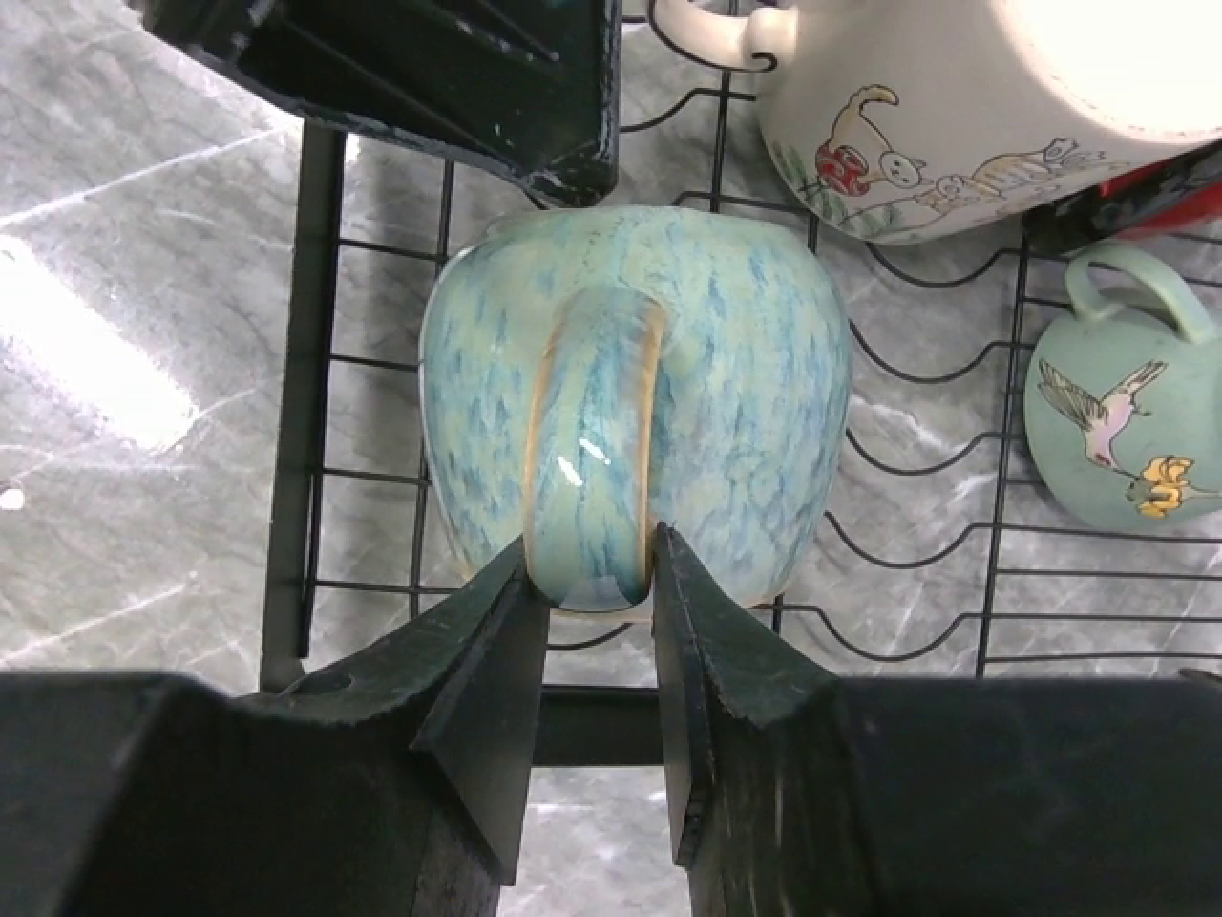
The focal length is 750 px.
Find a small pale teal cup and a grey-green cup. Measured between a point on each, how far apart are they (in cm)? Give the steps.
Small pale teal cup: pixel (1127, 411), depth ≈ 25.3 cm
Grey-green cup: pixel (726, 365), depth ≈ 14.4 cm
Gap in the image plane ≈ 15.2 cm
Depth gap = 25.3 − 14.4 = 10.9 cm
Straight-line distance = √(gap in the image plane² + depth gap²) = √(15.2² + 10.9²) = 18.7 cm
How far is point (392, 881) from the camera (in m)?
0.061
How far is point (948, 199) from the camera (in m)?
0.212
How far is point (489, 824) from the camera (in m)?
0.087
